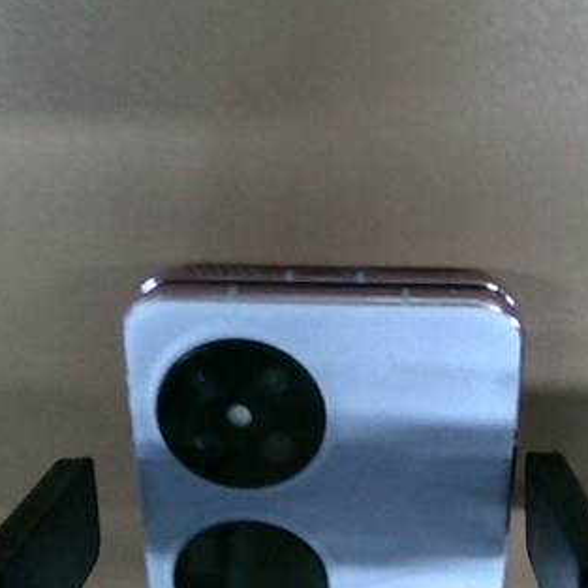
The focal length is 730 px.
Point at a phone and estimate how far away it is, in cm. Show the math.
Location: (324, 412)
Endpoints: (138, 458), (511, 458)
Size in the image = 511 - 138 = 373 px
Physical size ≈ 7.1 cm
Depth = focal length * physical size / size in the image = 730 * 7.1 / 373 = 13.9 cm
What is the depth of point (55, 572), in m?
0.128
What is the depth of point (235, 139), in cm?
13.4
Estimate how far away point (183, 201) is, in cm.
13.8
